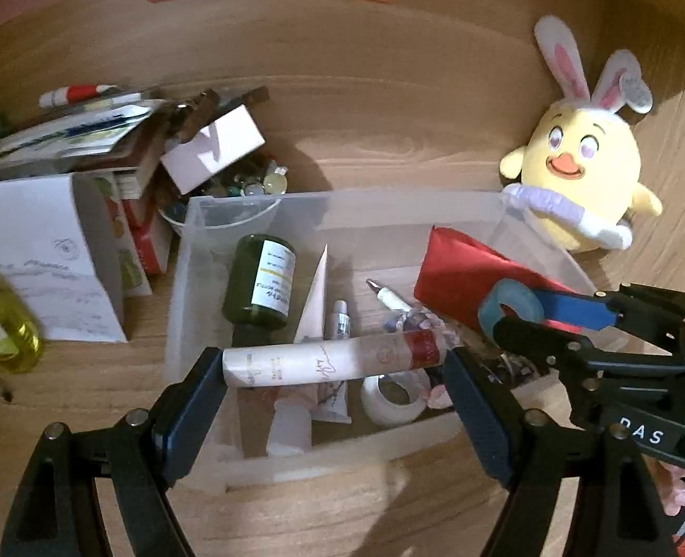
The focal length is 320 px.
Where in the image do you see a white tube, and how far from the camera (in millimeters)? (332,363), 110 mm
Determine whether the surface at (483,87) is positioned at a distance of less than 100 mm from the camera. No
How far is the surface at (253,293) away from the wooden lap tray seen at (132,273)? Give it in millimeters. There isn't a wooden lap tray in this view.
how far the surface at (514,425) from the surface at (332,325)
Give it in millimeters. Roughly 146 mm.
